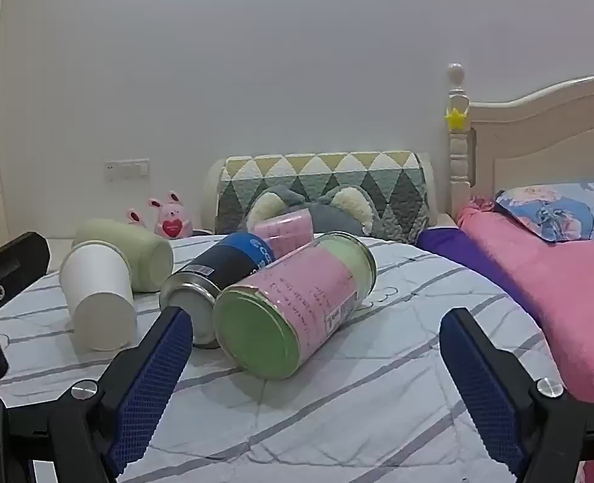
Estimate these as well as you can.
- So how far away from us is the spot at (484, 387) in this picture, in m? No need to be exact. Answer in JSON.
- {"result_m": 0.08}
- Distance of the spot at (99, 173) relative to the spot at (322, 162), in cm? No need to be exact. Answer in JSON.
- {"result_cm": 98}
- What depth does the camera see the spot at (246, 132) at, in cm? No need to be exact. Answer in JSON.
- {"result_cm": 132}
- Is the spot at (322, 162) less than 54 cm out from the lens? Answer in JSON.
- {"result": false}
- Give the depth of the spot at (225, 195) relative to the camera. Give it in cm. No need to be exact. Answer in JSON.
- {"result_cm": 121}
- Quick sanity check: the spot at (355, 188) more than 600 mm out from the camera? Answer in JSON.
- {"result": true}
